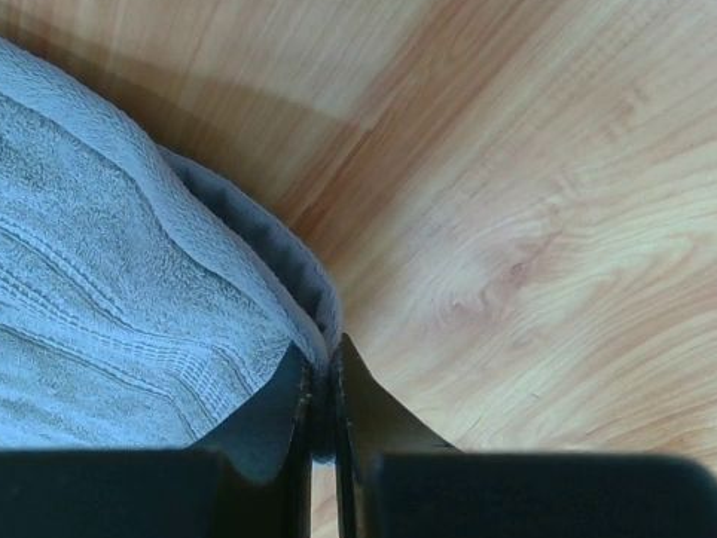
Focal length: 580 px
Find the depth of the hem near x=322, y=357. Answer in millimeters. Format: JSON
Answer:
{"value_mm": 126}
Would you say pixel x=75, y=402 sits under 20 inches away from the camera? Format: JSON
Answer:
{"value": true}
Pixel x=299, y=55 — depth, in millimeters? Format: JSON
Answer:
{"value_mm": 127}
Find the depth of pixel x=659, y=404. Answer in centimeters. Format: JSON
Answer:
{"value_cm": 18.4}
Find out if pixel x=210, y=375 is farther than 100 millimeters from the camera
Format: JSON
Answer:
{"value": true}
